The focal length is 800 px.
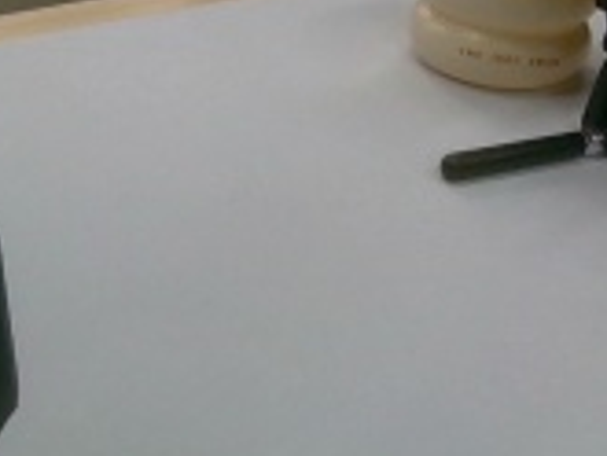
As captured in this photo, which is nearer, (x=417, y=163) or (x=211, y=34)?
(x=417, y=163)

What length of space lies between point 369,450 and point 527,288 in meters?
0.098

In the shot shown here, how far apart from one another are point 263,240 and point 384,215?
5.2 cm

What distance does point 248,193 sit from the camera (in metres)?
0.329

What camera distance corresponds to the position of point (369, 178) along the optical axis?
346 mm

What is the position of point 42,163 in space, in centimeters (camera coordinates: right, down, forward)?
(-11.1, -2.8, 33.9)

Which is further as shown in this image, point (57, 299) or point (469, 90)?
point (469, 90)

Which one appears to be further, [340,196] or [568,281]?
[340,196]

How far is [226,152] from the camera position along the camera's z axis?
1.171 ft

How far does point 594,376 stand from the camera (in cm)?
25.0

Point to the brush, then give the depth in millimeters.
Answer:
[516,152], 354 millimeters

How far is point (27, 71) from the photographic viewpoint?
16.37 inches

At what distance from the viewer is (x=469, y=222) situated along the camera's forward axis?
0.321 meters

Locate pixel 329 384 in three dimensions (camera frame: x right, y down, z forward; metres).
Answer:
(0.008, 0.047, 0.242)

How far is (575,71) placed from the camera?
436mm

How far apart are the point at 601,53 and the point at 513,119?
4.75 inches

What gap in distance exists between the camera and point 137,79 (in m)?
0.416

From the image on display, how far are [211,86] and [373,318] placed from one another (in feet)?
0.625
